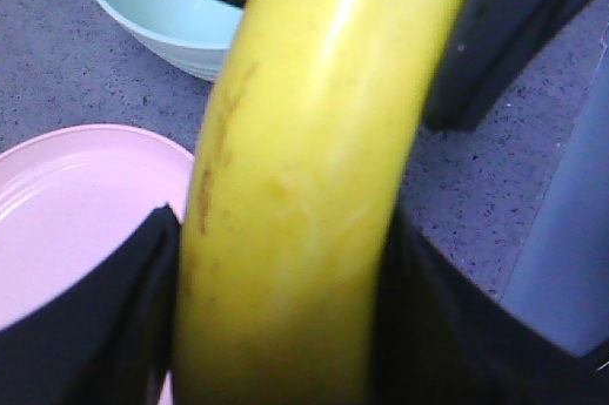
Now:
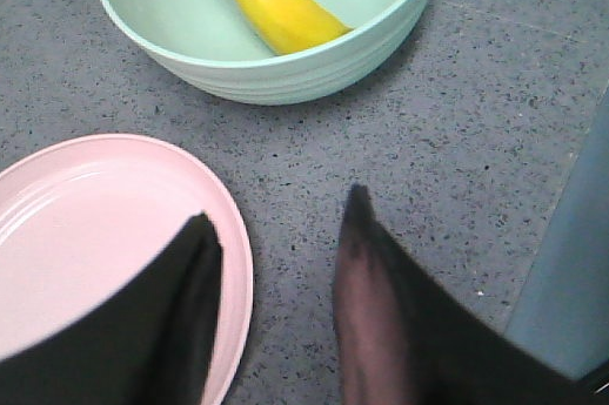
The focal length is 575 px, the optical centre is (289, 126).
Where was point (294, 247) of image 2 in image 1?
hidden
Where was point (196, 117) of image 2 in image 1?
[185, 108]
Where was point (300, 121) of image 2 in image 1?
hidden
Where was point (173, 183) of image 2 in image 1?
[161, 174]
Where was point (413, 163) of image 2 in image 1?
hidden
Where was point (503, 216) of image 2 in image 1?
[491, 206]
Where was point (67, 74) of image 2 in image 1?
[54, 64]
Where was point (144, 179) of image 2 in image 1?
[131, 169]
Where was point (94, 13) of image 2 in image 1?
[81, 2]
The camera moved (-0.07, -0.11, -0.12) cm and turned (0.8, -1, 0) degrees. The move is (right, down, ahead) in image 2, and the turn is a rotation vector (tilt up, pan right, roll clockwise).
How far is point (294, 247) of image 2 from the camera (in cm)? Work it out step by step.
Match in image 1: hidden, so can't triangulate
Depth ~ 31.5 cm
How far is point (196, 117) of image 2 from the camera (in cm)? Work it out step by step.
Match in image 1: (185, 108)
Lens distortion: small
Corrected for the turn = (185, 108) rotated by (-0.8, 1, 0) degrees = (195, 116)
Parallax in x = 195 - 196 = -1 px, too small to triangulate
Depth ~ 37.3 cm
